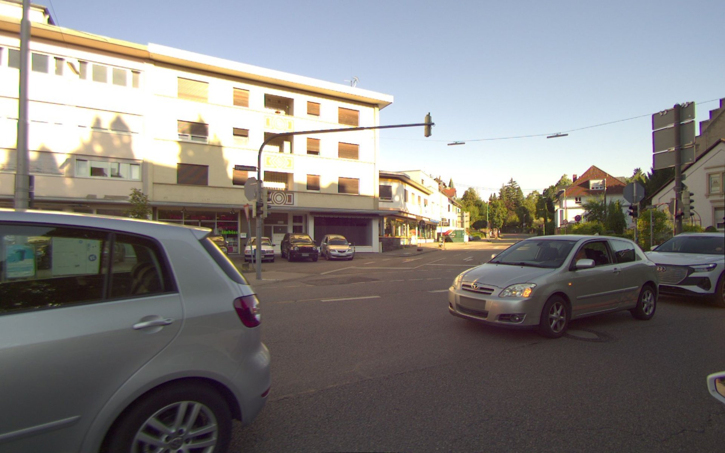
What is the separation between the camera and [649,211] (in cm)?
2892

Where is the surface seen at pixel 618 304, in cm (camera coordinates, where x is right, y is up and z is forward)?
(422, -120, 621)

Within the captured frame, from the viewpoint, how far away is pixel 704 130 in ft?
141

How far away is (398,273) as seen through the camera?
1393cm

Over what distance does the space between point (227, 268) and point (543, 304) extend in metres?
4.51

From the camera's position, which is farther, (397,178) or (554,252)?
(397,178)

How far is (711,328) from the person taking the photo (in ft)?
19.1

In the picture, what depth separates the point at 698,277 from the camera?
312 inches

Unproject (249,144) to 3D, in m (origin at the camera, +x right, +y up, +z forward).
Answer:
(-8.34, 5.90, 26.80)

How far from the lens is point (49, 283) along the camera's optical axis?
9.49 feet

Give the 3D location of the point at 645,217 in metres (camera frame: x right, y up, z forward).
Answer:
(21.83, 0.86, 28.95)

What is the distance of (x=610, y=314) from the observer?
6.66 m

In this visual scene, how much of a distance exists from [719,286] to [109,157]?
28131 mm

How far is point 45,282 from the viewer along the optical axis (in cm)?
291

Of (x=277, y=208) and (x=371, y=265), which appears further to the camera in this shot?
(x=277, y=208)

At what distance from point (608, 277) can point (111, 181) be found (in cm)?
2587

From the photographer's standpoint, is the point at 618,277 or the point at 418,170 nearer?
the point at 618,277

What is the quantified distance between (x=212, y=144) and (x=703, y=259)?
84.5ft

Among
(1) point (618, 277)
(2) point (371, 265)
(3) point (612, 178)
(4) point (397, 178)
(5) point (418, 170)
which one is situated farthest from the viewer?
(3) point (612, 178)

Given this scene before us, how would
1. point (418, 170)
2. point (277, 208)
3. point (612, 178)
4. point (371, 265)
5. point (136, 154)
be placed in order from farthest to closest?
point (612, 178), point (418, 170), point (277, 208), point (136, 154), point (371, 265)

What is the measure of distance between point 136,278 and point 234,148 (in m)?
25.1

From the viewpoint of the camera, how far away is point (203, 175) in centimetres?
2534

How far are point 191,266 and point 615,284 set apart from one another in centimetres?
640
